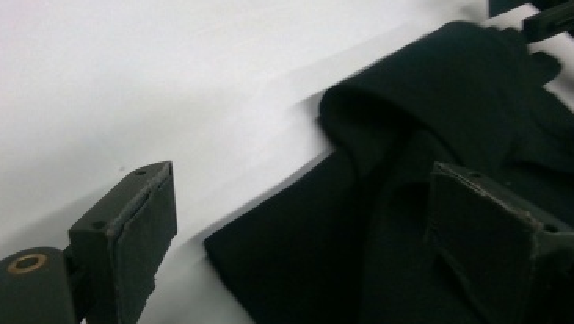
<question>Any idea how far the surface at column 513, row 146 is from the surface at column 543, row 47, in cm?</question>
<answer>My estimate is 27.7 centimetres.</answer>
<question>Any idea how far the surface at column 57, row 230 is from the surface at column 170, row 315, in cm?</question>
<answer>My estimate is 4.5 centimetres.</answer>
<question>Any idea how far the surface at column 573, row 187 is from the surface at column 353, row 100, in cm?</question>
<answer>My estimate is 18.4 centimetres.</answer>
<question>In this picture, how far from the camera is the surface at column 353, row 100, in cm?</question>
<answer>It's 17.7 centimetres away.</answer>
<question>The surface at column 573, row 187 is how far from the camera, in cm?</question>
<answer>24.4 centimetres from the camera.</answer>
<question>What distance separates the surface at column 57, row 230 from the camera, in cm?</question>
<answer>10.4 centimetres from the camera.</answer>
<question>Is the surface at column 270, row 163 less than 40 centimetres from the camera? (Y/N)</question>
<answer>Y</answer>
